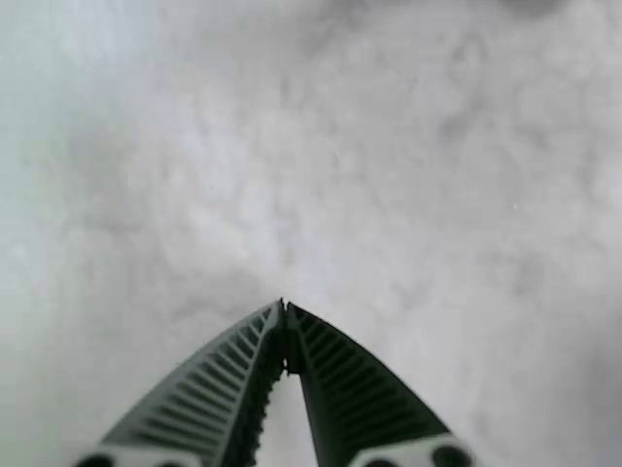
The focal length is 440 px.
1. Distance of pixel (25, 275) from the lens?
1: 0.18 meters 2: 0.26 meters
1
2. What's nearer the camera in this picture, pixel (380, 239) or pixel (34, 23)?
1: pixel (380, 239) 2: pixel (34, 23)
1
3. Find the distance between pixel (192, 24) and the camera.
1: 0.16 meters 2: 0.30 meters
1
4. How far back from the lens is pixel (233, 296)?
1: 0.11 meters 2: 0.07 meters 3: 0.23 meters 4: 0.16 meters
4
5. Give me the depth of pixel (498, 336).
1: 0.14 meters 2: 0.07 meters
1
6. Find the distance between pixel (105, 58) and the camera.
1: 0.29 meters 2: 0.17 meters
2
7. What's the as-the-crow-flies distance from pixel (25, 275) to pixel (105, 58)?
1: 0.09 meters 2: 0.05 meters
1
